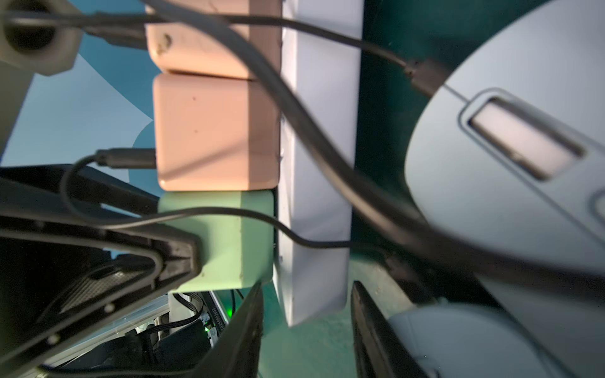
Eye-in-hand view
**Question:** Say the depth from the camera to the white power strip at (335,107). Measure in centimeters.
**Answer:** 7.5 centimeters

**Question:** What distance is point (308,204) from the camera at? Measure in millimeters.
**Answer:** 78 millimeters

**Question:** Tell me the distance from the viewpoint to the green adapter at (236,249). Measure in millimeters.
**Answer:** 83 millimeters

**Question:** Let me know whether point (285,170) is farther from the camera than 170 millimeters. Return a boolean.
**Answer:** false

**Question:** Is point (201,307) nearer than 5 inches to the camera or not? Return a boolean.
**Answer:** false

